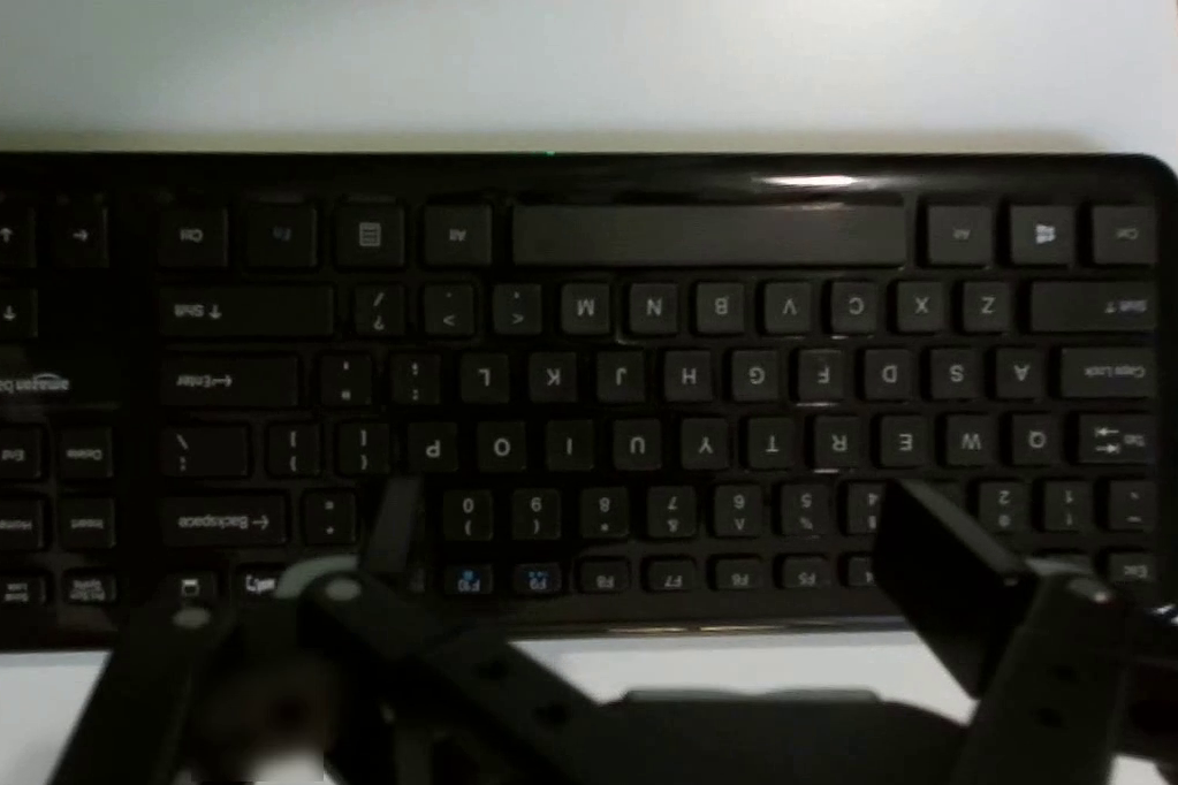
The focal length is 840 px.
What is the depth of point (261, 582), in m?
0.231
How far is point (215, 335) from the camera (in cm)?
22.8
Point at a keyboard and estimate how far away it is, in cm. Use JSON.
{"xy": [108, 360], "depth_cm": 22.9}
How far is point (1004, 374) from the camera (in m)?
0.238
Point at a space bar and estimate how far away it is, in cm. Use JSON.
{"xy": [641, 234], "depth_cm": 23.3}
